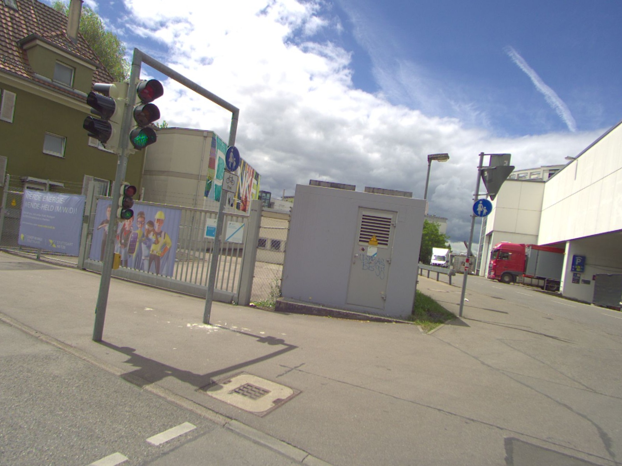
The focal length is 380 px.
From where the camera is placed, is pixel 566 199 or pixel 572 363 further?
pixel 566 199

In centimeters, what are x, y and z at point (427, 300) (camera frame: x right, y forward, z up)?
(322, 1084, -181)

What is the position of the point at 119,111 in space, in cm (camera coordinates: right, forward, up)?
(-232, 453, 141)

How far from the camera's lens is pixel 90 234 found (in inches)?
406

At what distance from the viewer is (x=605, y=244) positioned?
3231cm

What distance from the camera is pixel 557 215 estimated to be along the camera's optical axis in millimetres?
37700

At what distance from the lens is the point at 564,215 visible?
35.4 meters

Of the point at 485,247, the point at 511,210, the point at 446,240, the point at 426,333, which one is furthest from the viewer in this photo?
the point at 446,240

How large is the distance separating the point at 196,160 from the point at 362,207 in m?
29.1

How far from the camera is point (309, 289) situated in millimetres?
8925

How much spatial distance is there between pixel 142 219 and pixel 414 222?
22.2 feet

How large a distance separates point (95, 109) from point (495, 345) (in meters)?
7.12

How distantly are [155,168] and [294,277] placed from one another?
31368 mm

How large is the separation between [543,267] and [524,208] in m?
9.66

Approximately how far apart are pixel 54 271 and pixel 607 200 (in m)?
31.0

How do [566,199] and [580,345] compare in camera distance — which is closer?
[580,345]

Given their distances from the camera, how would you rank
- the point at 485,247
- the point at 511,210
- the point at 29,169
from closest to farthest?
the point at 29,169 < the point at 511,210 < the point at 485,247

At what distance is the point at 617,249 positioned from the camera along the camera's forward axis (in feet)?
105

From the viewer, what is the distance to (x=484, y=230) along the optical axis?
191 ft

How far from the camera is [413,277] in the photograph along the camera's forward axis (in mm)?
8777

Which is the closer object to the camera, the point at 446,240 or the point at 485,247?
the point at 485,247

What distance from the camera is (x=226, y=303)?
873 centimetres

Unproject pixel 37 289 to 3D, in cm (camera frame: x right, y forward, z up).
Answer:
(-530, 711, -105)
